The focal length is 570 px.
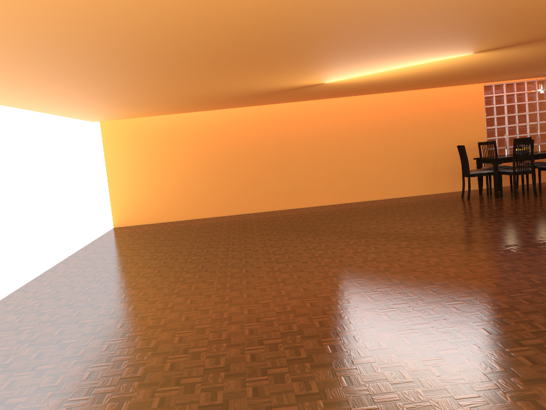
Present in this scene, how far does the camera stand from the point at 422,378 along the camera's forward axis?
2529 mm

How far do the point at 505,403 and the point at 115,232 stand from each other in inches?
290

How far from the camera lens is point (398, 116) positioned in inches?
373

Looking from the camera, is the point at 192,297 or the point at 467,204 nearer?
the point at 192,297

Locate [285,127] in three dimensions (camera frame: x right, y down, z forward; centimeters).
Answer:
(20, -128, 937)

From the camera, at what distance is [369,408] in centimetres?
230

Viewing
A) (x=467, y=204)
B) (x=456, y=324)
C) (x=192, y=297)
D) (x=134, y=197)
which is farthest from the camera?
(x=134, y=197)

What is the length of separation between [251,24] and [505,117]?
25.4 feet

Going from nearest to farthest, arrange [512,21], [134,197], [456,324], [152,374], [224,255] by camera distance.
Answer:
[152,374], [456,324], [512,21], [224,255], [134,197]

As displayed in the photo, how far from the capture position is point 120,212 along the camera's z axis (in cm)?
934

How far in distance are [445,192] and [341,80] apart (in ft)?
13.4

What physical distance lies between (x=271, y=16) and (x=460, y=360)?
74.2 inches

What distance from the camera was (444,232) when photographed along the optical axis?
6.00 meters

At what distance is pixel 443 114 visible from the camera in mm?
9511

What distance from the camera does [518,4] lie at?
10.5ft

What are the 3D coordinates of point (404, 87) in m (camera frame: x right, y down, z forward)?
(1.89, -1.68, 8.22)

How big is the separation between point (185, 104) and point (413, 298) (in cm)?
453

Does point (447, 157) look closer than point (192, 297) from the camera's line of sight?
No

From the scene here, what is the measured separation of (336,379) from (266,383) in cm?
32

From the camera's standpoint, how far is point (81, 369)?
119 inches

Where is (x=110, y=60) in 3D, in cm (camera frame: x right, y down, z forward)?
(-103, -91, 358)

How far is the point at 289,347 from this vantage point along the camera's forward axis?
3071mm

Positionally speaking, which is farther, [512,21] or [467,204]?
[467,204]
